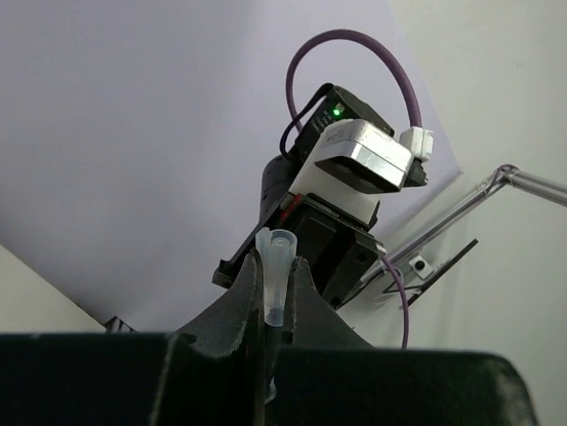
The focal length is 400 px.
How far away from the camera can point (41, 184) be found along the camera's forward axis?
758mm

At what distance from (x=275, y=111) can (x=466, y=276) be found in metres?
0.802

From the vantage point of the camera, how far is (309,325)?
3.26 inches

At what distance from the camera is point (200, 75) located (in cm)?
76.4

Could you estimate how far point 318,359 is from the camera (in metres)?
0.033

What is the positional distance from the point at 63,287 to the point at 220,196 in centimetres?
37.3

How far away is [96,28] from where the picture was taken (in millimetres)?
698

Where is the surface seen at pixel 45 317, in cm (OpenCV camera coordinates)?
(-41.6, 18.3, 70.8)

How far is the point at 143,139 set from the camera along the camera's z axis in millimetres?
777

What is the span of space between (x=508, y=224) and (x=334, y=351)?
4.337 ft

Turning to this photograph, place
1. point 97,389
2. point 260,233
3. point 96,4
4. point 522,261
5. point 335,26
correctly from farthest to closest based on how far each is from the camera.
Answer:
point 522,261, point 335,26, point 96,4, point 260,233, point 97,389

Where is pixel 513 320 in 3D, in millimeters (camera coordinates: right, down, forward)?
(785, 368, 1328)

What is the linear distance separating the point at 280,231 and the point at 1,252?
0.767 metres

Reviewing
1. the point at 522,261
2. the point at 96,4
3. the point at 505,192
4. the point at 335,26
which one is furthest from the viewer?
the point at 522,261

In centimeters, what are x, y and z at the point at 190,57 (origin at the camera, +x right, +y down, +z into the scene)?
(-17.2, -28.6, 74.9)

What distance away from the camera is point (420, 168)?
0.231m

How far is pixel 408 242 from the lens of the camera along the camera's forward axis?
0.968m

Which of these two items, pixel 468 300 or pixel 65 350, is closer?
pixel 65 350

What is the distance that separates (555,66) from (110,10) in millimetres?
1062

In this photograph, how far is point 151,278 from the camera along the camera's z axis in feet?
2.880

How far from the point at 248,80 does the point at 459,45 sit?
52.1cm

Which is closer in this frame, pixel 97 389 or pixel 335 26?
pixel 97 389

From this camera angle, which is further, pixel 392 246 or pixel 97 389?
pixel 392 246
